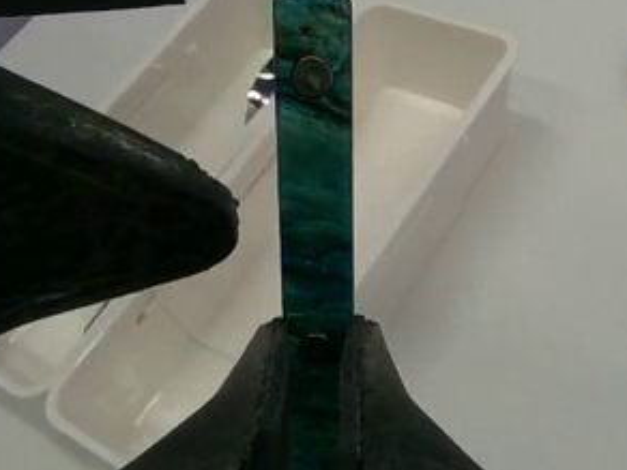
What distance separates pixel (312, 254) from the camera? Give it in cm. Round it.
I'd say 14 cm.

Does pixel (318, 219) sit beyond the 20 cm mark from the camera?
no

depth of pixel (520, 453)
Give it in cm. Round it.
Pixel (520, 453) sits about 36 cm away.

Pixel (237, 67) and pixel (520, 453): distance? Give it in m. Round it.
About 0.30 m, straight-line.

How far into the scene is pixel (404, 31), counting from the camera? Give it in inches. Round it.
I'd estimate 18 in.

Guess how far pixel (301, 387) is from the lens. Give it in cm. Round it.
The depth is 12 cm.

